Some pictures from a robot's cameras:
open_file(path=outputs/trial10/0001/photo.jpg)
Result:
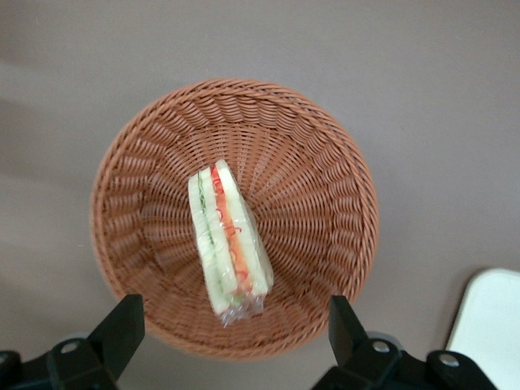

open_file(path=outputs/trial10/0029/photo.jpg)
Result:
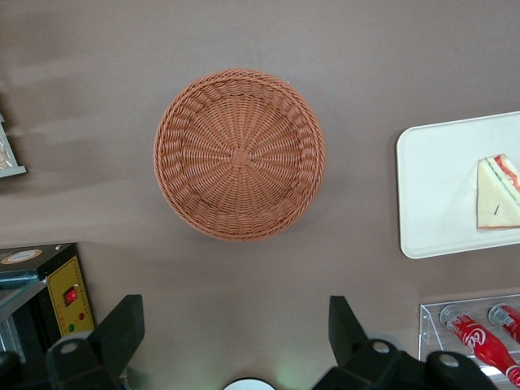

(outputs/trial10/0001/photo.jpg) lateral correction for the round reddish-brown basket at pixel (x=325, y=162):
right
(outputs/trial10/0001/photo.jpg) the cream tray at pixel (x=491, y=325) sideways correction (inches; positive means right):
+12
